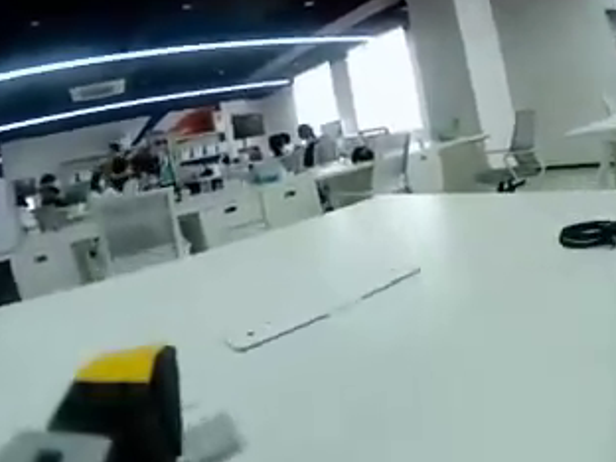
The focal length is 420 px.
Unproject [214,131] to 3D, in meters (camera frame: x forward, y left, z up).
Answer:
(5.651, 1.351, 1.340)

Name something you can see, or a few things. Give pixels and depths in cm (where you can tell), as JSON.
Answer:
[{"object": "wide white desk", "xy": [451, 372], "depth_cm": 32.9}, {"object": "coiled cable", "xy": [605, 231]}]

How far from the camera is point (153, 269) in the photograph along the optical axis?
991mm

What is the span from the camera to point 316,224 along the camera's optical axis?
112.0 cm

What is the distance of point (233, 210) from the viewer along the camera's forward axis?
248.0 centimetres

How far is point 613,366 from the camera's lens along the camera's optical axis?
246mm

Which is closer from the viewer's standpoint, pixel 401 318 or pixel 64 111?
pixel 401 318

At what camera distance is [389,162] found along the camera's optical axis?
276.9cm

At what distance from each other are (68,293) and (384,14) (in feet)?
18.238

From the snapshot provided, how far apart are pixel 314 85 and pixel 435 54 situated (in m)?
2.203

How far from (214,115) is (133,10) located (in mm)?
2214

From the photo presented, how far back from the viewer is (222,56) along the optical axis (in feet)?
17.645

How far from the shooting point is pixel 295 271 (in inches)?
29.07

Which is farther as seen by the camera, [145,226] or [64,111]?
[64,111]

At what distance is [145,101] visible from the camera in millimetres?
5710

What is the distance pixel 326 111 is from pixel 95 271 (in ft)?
14.898

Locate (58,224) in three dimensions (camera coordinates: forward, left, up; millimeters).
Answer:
(3593, 2494, -56)

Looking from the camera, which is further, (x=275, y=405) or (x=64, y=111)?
(x=64, y=111)
